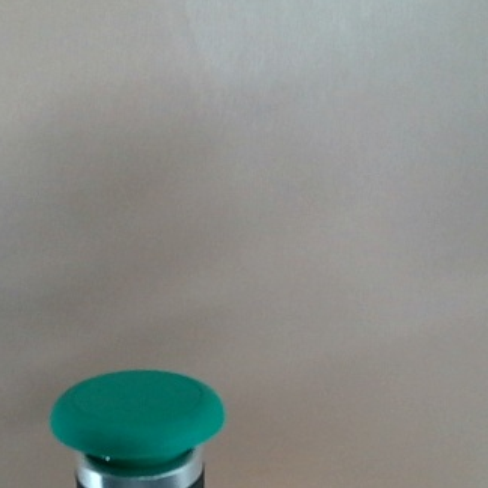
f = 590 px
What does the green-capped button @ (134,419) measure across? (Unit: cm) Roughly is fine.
About 4 centimeters
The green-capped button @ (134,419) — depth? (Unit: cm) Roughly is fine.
About 12 centimeters
